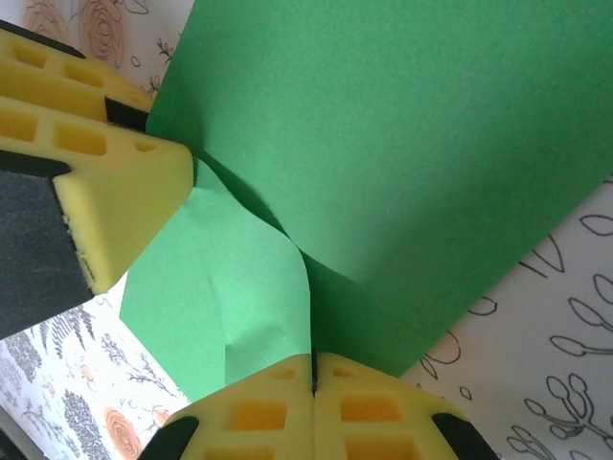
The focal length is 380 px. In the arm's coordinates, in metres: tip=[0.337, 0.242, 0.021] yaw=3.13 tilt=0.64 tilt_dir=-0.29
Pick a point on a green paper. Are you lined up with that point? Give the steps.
Green paper: pixel (207, 306)
Where the gripper would land if it went straight down: (331, 356)
Offset right in the picture ≈ -0.046 m
Offset up in the picture ≈ 0.002 m
Picture right, in the arm's axes = (cos(yaw), sin(yaw)) = (cos(3.13), sin(3.13)) = (-1.000, 0.012)
Picture up, in the arm's axes = (-sin(yaw), cos(yaw)) = (-0.012, -1.000)
Move = offset right · picture right + offset up · picture up = -0.046 · (-1.000, 0.012) + 0.002 · (-0.012, -1.000) = (0.046, -0.003) m
New position = tip + move = (0.337, 0.242) + (0.046, -0.003) = (0.383, 0.239) m
Length of the move = √(0.046² + (-0.003)²) = 0.046 m
Lined up (within 0.02 m)? 0.046 ≥ 0.02, so no
